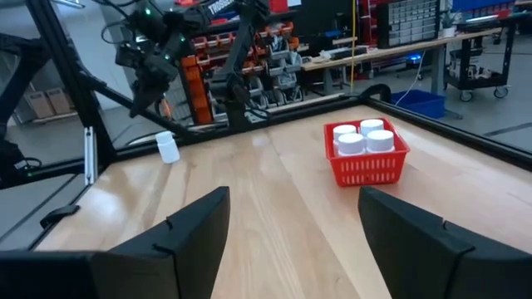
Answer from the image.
The left/right gap between the gripper fingers and the basket @ (370, 169) measures 14.0 cm to the right.
Moving straight along its axis, the tool tip reaches the level of the basket @ (370, 169) after 26.2 cm.
